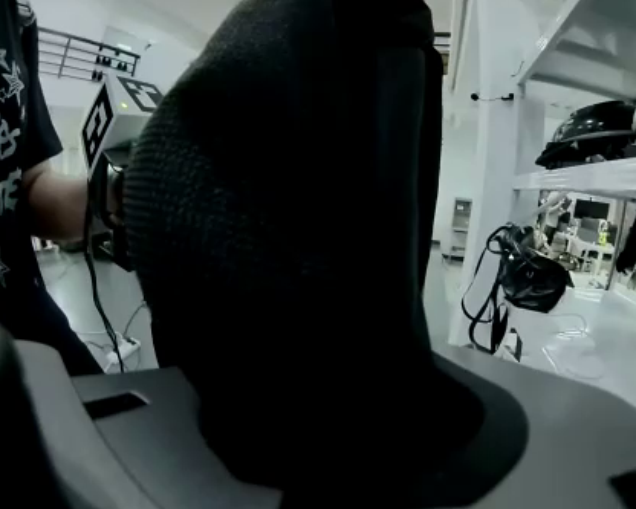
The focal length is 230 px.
Operator: Which has more distance from the camera: point 515,123 or point 483,136?
A. point 515,123 B. point 483,136
Robot: B
Operator: i need the depth for point 499,251
A. 20.3 centimeters B. 61.3 centimeters C. 106.6 centimeters D. 35.2 centimeters
Robot: B
Operator: distance point 577,185 and point 517,52
A. 78.9 centimeters B. 126.4 centimeters
Robot: A
Operator: Does point 508,262 or point 577,185 sit farther from the camera?
A. point 577,185 B. point 508,262
Robot: B
